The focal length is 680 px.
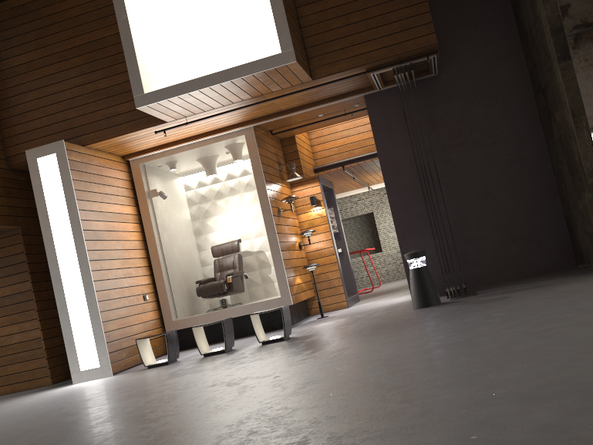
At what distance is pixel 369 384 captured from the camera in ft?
12.8

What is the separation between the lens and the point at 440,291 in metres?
9.58

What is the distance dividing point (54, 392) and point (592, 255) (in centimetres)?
659

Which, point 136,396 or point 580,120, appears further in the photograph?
point 580,120

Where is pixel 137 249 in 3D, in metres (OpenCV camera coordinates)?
(-2.36, 0.40, 10.18)

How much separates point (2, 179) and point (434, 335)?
21.7 feet

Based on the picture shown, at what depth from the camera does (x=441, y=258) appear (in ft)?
31.4

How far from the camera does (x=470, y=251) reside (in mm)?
9500

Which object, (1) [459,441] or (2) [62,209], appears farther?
(2) [62,209]

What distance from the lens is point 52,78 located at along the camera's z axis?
31.0 ft

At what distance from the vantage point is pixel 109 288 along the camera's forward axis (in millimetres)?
9066

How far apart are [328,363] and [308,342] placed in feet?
6.71

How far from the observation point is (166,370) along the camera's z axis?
767cm

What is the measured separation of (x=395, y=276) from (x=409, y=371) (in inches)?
597

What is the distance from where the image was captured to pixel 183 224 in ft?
38.1

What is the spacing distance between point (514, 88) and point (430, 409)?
7.40 m

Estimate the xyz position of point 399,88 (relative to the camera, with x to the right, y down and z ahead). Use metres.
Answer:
(1.32, -1.73, 8.82)

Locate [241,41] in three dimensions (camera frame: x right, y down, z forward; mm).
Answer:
(-770, -2548, 9671)

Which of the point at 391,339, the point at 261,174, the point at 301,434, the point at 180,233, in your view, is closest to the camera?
the point at 301,434

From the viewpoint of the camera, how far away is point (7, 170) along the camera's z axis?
9518 mm

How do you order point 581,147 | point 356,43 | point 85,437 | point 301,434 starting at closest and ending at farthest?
point 301,434, point 85,437, point 581,147, point 356,43

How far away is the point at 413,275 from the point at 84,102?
4.98m

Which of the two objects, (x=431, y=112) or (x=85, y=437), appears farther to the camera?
(x=431, y=112)
